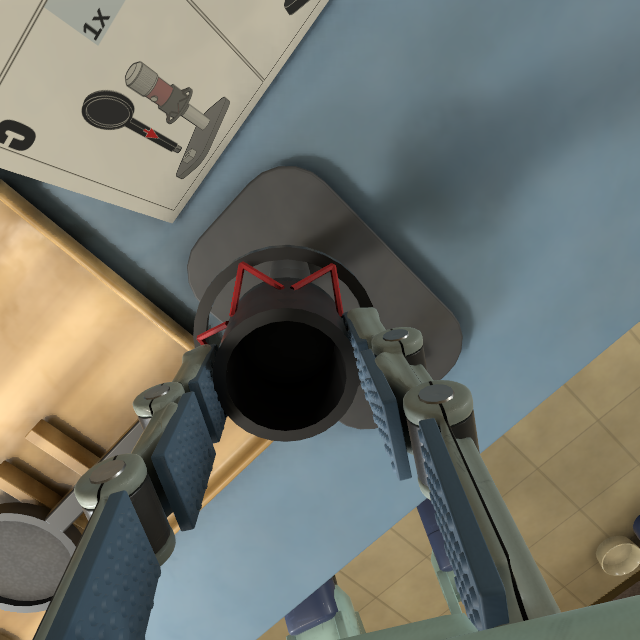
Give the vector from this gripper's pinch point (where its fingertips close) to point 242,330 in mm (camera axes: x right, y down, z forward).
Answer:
(-15, -17, -7)

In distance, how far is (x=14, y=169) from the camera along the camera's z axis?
215 mm

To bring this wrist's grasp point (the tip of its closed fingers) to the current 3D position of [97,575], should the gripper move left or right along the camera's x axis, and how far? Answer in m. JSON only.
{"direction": "left", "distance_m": 0.028}

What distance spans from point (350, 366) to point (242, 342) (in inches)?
2.29

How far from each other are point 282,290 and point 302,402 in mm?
47

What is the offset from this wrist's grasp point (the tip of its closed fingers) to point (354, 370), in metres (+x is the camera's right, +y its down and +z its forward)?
(0.024, -0.003, 0.001)

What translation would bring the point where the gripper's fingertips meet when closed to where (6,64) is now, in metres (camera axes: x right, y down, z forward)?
(-0.110, -0.120, 0.015)

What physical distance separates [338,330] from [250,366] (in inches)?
2.40

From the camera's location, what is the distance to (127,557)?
0.318 ft

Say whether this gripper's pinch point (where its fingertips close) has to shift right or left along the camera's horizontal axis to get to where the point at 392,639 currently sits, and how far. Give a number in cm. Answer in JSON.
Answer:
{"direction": "right", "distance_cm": 1.9}

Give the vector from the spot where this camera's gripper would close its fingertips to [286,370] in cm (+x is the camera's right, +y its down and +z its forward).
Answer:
(-0.3, 0.2, 4.2)

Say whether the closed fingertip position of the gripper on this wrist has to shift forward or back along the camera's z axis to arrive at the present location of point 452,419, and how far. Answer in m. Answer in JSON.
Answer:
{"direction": "back", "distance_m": 0.065}

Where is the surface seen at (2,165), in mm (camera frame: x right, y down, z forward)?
(-141, -68, 210)

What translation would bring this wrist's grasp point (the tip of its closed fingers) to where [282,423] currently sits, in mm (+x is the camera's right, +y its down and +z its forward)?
(-2, 18, 11)

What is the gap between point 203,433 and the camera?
0.145 meters

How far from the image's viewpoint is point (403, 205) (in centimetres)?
33.4

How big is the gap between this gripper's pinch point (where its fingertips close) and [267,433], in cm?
2.3

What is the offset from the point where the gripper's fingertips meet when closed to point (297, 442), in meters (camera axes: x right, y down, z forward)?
(-0.007, 0.080, 0.222)

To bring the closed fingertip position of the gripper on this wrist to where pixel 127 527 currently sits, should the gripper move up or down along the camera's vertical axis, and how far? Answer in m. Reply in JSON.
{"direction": "down", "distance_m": 0.024}

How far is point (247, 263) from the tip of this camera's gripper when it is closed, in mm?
54
